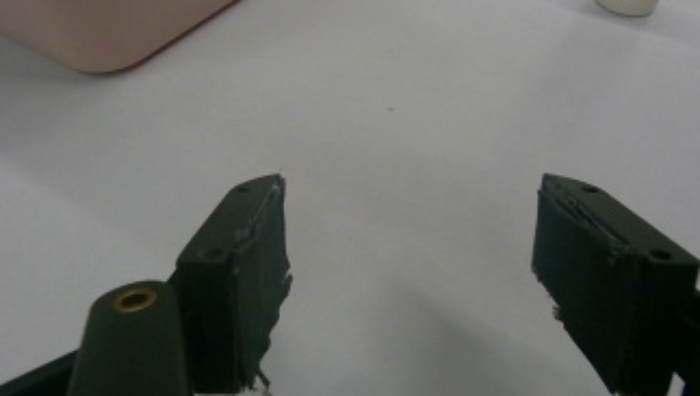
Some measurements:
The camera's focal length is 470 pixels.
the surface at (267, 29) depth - 22 cm
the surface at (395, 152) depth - 17 cm
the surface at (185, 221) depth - 15 cm
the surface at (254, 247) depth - 8 cm
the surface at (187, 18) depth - 21 cm
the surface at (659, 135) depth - 18 cm
